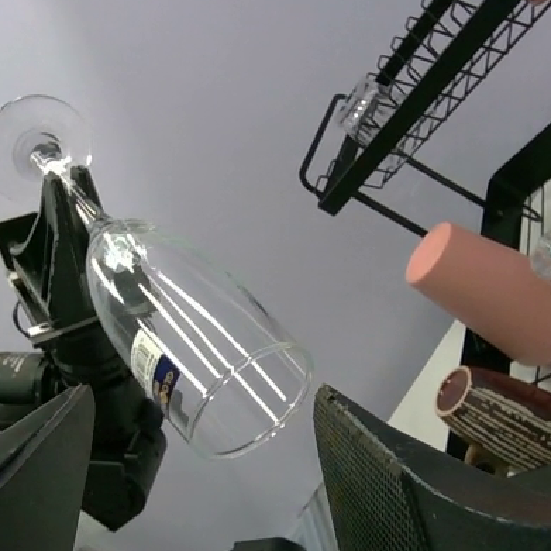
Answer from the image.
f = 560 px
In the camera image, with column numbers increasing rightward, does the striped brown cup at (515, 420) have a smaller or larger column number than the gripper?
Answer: Larger.
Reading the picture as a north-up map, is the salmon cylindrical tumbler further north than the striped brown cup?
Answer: Yes.
